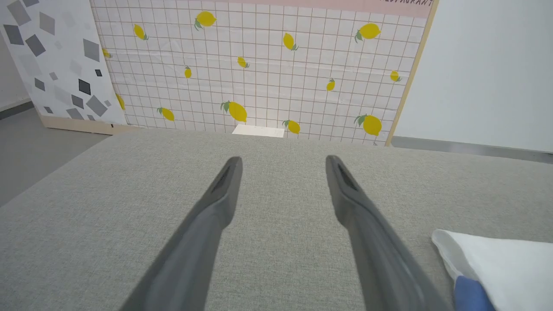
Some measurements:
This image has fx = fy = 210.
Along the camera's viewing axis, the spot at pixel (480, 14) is 79.5 cm out.
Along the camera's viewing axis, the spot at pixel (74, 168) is 34.0 cm out.
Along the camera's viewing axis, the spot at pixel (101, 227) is 23.8 cm out.
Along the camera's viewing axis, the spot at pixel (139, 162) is 35.5 cm out.
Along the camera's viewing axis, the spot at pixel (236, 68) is 86.3 cm out.
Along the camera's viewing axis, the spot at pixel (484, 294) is 17.3 cm out.
